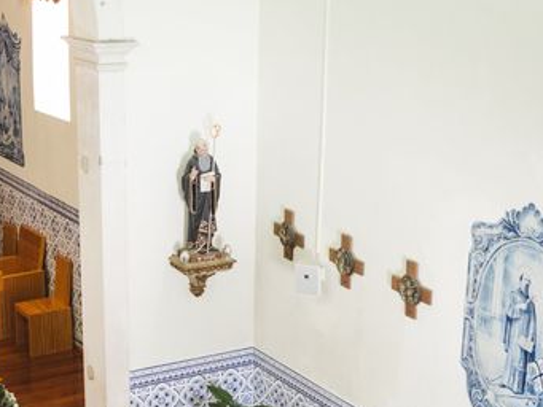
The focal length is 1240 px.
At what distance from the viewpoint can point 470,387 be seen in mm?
7420

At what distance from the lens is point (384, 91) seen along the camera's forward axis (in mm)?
7918

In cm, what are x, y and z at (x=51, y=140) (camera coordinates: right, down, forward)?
(-214, -61, 1214)

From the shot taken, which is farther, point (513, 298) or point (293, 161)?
point (293, 161)

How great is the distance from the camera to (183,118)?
353 inches

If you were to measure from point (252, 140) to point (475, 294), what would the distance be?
265 centimetres

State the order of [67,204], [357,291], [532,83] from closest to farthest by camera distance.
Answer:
[532,83] < [357,291] < [67,204]

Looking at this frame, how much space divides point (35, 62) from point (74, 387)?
338cm

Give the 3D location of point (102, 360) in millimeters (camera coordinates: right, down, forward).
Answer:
(-1239, 1152, 9090)

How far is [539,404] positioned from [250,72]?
11.6 feet

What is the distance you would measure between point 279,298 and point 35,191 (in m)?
4.23

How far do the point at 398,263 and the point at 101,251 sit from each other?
7.33 feet

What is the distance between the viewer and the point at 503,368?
713 centimetres

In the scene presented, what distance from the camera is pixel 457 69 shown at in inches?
287

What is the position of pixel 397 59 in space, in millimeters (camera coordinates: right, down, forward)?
(792, -907, 7781)

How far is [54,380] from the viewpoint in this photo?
36.6ft

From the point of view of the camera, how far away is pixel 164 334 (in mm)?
9322

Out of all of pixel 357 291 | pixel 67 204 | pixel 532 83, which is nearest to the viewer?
pixel 532 83

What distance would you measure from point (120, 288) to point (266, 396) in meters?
1.51

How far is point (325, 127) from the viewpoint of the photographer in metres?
8.55

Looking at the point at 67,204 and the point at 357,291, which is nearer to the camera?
the point at 357,291

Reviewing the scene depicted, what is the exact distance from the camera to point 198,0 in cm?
887
